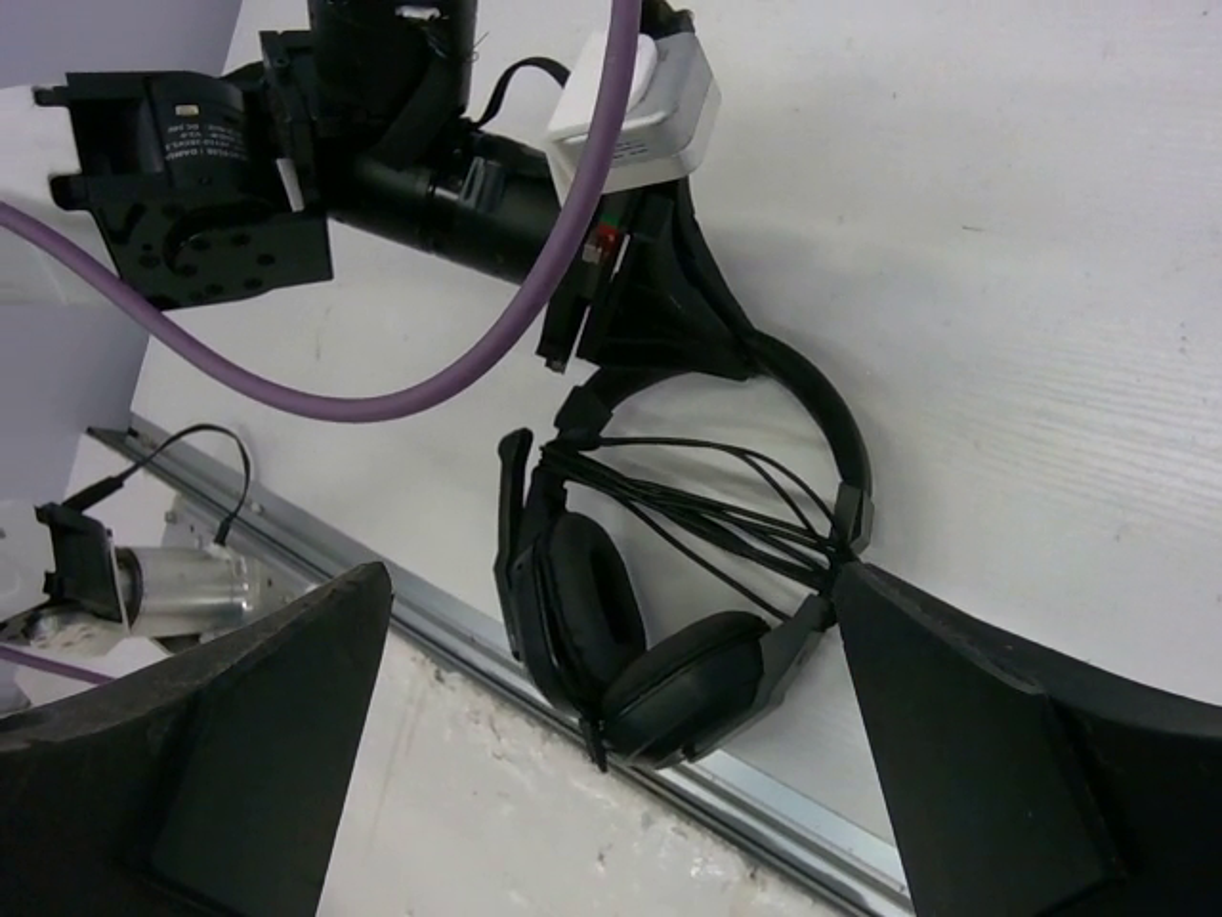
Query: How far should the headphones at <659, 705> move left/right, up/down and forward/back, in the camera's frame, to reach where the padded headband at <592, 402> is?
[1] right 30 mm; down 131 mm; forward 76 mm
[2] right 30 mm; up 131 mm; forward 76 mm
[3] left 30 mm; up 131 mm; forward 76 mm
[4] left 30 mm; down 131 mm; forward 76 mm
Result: [3] left 30 mm; up 131 mm; forward 76 mm
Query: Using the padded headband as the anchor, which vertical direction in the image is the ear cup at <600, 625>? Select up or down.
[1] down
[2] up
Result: [1] down
